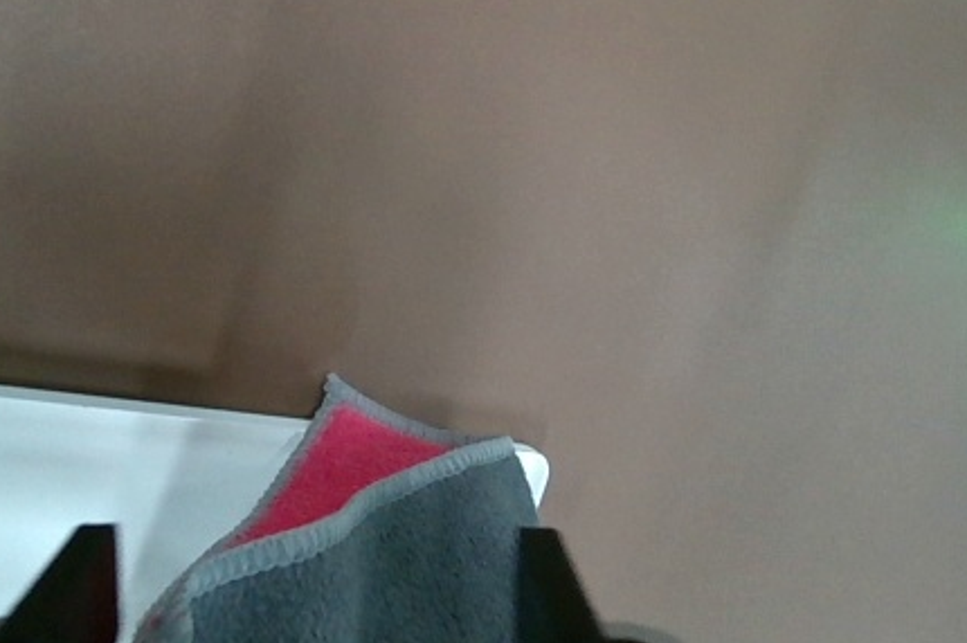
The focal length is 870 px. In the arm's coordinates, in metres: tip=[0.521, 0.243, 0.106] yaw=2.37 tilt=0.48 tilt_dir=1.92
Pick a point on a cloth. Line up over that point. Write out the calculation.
Cloth: at (345, 630)
Spot straight below the gripper: (305, 538)
Offset right in the picture ≈ 0.005 m
Offset up in the picture ≈ -0.018 m
Picture right, in the arm's axes = (cos(yaw), sin(yaw)) = (cos(2.37), sin(2.37)) = (-0.717, 0.697)
Picture up, in the arm's axes = (-sin(yaw), cos(yaw)) = (-0.697, -0.717)
Move = offset right * picture right + offset up * picture up = 0.005 * (-0.717, 0.697) + (-0.018) * (-0.697, -0.717) = (0.009, 0.016) m
Target = tip + move = (0.521, 0.243) + (0.009, 0.016) = (0.530, 0.259) m
Distance to move = sqrt(0.009^2 + 0.016^2) = 0.018 m
Already lined up (within 0.02 m)? 0.018 < 0.02, so yes
